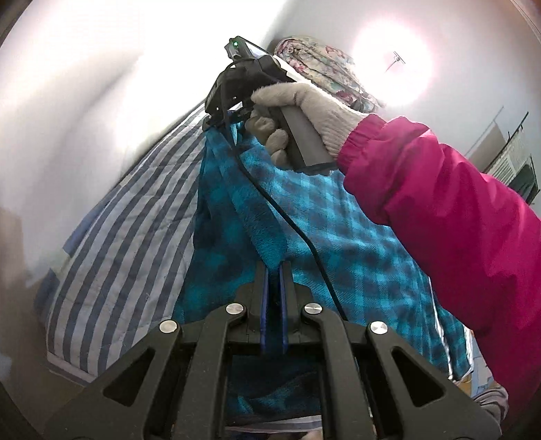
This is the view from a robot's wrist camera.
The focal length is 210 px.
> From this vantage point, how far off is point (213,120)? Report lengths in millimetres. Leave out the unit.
300
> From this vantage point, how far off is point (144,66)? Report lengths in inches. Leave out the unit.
7.3
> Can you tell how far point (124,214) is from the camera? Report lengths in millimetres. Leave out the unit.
218
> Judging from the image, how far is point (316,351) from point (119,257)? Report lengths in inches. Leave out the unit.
8.7
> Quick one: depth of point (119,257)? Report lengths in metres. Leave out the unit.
0.189
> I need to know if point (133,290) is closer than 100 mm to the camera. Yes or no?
no
